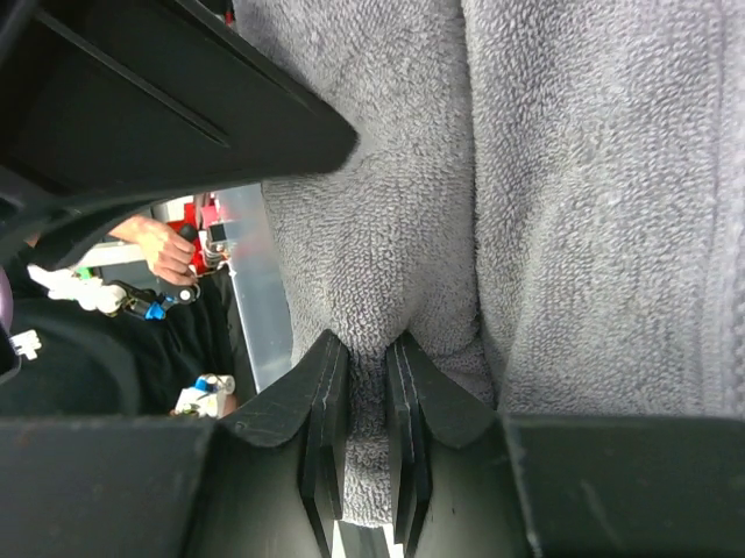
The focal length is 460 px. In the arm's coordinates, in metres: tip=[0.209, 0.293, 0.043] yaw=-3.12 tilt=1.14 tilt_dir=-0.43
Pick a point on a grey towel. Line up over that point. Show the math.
Grey towel: pixel (565, 130)
Going straight down, the gripper lands at: (361, 335)
Error right in the picture ≈ 0.036 m
Error up in the picture ≈ 0.066 m
Picture right, in the arm's axes = (cos(yaw), sin(yaw)) = (cos(-3.12), sin(-3.12)) = (-1.000, -0.022)
Picture up, in the arm's axes = (-sin(yaw), cos(yaw)) = (0.022, -1.000)
Move = error right × picture right + error up × picture up = 0.036 × (-1.000, -0.022) + 0.066 × (0.022, -1.000) = (-0.035, -0.067) m
Goal = tip + move = (0.209, 0.293) + (-0.035, -0.067) = (0.174, 0.226) m
Distance to move = √((-0.035)² + (-0.067)²) = 0.076 m
Lined up before moving (within 0.02 m)? 0.076 ≥ 0.02, so no
